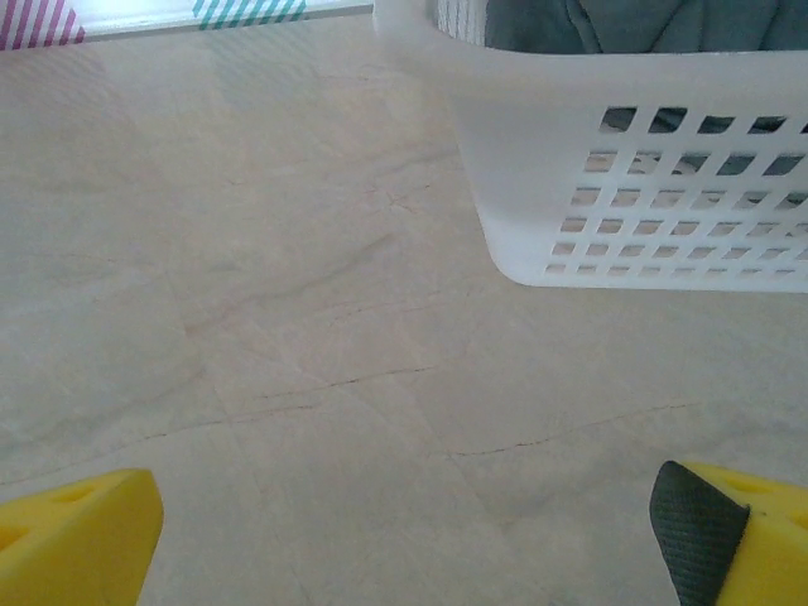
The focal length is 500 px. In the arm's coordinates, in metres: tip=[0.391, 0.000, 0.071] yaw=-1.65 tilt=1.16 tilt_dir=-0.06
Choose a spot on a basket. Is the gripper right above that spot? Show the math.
Basket: pixel (568, 126)
Where the gripper would land: (418, 567)
Offset right in the picture ~ 0.041 m
Offset up in the picture ~ 0.074 m
Picture right, in the arm's axes = (cos(yaw), sin(yaw)) = (cos(-1.65), sin(-1.65)) = (-0.079, -0.997)
Picture up, in the arm's axes = (-sin(yaw), cos(yaw)) = (0.997, -0.079)
Move = offset right * picture right + offset up * picture up = 0.041 * (-0.079, -0.997) + 0.074 * (0.997, -0.079) = (0.071, -0.047) m
Goal = tip + move = (0.391, 0.000) + (0.071, -0.047) = (0.462, -0.047) m
Distance to move = sqrt(0.071**2 + (-0.047)**2) = 0.085 m
Lined up (within 0.02 m)? 0.085 >= 0.02, so no
